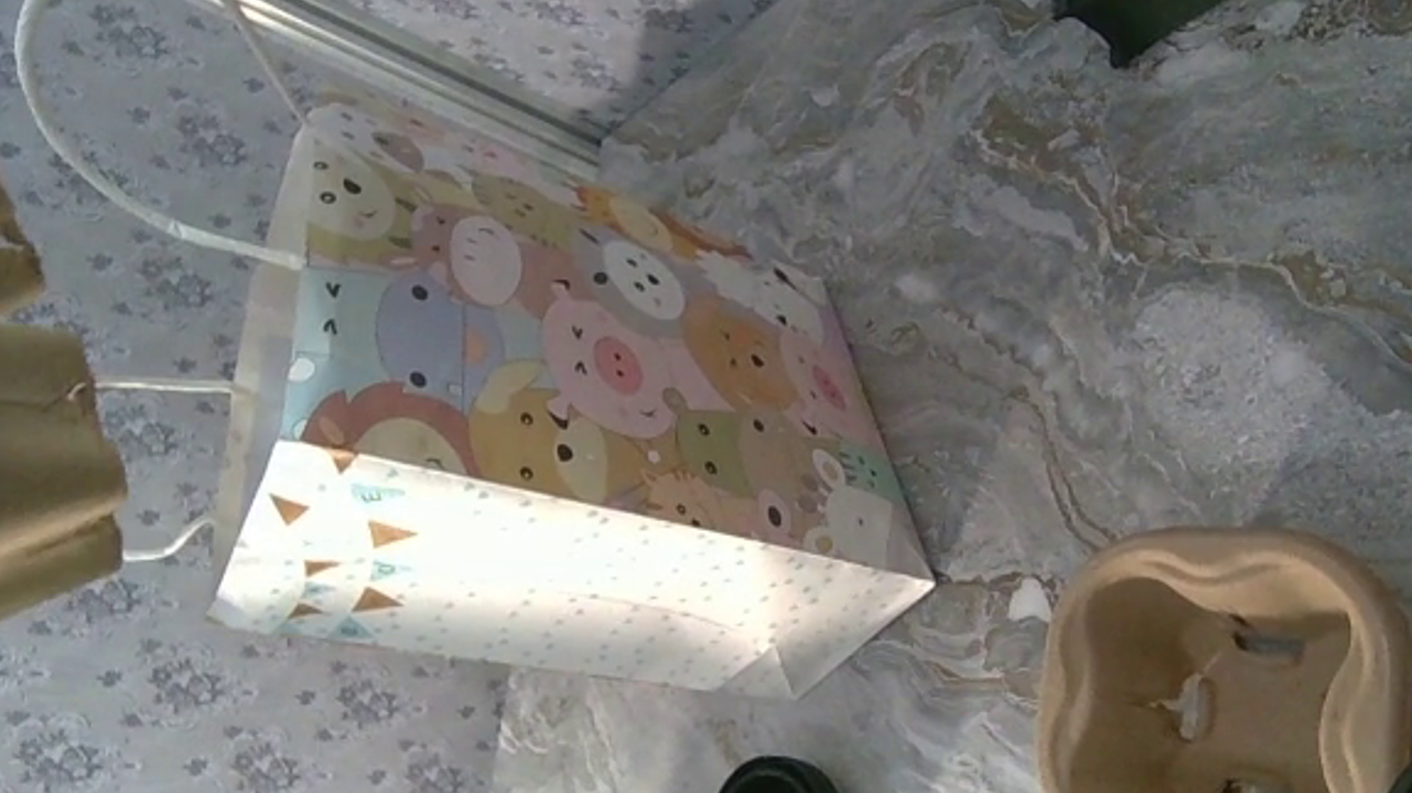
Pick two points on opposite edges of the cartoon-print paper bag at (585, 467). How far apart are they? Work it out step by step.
Physical size ≈ 22.0 cm
Edge pixels: (559, 668), (621, 198)
Apparent size = √((621 − 559)² + (668 − 198)²) = 474 px
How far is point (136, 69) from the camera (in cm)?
70.5
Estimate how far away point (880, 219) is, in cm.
51.5
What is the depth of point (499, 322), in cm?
33.9
